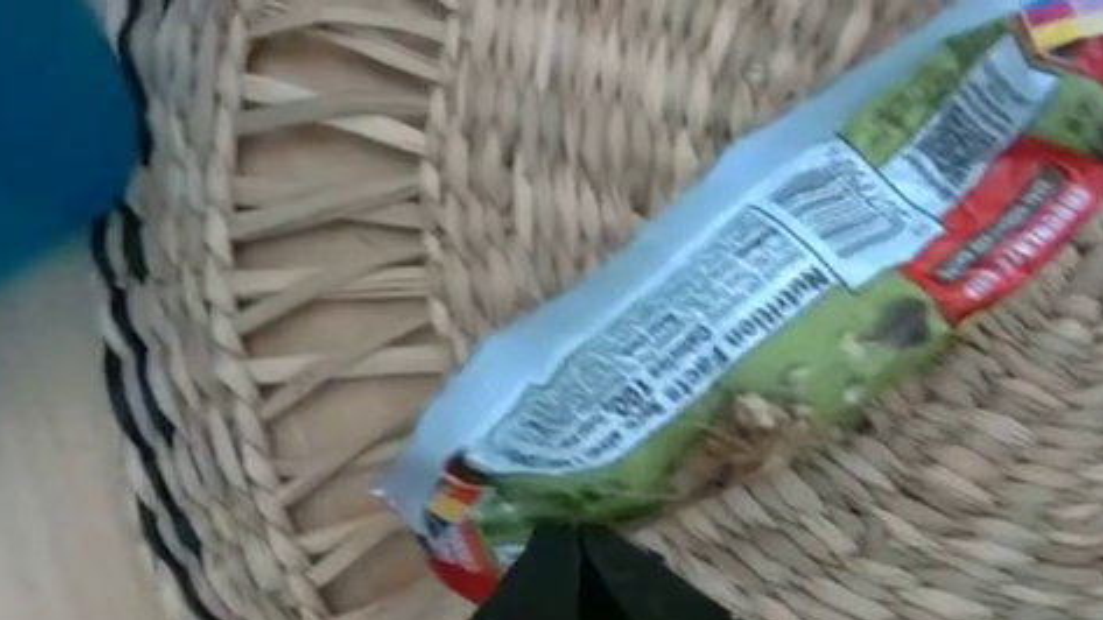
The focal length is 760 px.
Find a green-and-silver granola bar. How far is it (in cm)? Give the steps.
Location: (759, 304)
Opposite edges: (709, 174), (859, 402)
Apparent size = sqrt((859 - 709)^2 + (402 - 174)^2) = 273 px
Physical size ≈ 4.3 cm
Depth = focal length * physical size / apparent size = 760 * 4.3 / 273 = 12.0 cm
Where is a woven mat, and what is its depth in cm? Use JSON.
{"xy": [336, 304], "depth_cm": 13.8}
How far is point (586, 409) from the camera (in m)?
0.117
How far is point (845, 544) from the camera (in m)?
0.129
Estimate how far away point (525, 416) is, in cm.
11.8
